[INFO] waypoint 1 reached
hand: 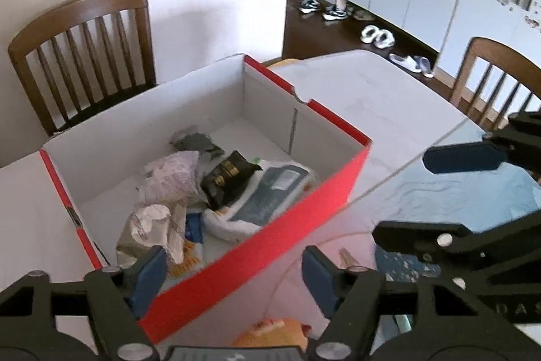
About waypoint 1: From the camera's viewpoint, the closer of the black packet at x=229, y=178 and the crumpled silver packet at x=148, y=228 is the crumpled silver packet.
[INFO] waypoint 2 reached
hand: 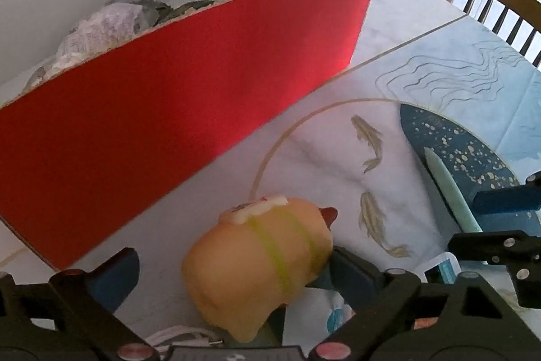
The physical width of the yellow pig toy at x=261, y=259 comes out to 1.9 inches.
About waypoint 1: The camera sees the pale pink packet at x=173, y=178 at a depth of 14.6 inches.
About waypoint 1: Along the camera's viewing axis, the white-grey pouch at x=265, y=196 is 13.9 inches out.
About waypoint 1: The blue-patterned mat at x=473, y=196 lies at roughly 16.1 inches from the camera.
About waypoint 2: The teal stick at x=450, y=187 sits 7.9 inches from the camera.
